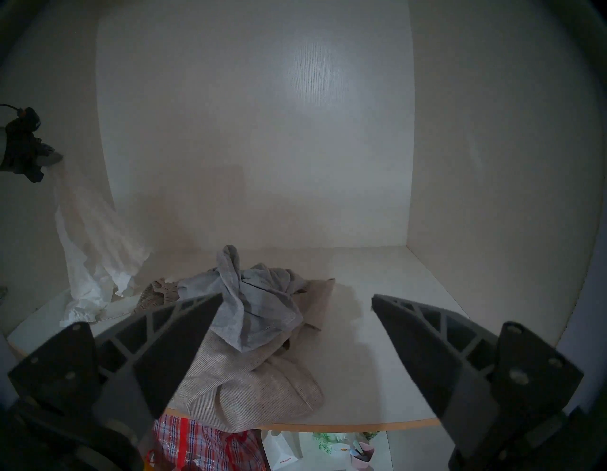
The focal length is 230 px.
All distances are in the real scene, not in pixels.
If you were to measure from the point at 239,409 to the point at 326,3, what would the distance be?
32.45 inches

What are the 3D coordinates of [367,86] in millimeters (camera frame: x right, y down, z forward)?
(174, -375, 557)

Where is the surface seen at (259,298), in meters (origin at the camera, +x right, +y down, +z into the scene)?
(-0.052, 0.084, 0.289)

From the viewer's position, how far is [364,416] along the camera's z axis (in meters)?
0.232

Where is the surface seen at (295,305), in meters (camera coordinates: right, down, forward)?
(-0.007, 0.097, 0.304)

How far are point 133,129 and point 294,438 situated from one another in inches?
46.81

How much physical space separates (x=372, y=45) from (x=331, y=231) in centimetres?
50.9

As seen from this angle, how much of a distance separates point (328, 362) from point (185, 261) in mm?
540

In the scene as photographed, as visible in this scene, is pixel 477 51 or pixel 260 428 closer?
pixel 260 428

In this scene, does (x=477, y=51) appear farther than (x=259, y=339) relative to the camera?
Yes

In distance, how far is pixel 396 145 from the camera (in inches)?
23.62

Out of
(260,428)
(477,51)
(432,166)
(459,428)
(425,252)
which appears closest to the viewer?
(459,428)

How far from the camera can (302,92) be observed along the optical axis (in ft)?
1.884

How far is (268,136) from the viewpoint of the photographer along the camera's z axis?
2.025 feet

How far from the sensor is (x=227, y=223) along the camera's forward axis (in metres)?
0.710

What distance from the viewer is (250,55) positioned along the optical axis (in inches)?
21.69

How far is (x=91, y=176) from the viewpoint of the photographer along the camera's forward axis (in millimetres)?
619

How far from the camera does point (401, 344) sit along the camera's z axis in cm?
8.7

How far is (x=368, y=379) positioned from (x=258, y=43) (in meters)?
0.756

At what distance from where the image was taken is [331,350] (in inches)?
13.05

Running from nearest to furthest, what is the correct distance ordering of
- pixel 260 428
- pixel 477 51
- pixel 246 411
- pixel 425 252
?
pixel 246 411 < pixel 260 428 < pixel 477 51 < pixel 425 252

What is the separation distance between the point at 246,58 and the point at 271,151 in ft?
0.828

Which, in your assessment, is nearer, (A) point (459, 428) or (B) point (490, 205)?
(A) point (459, 428)
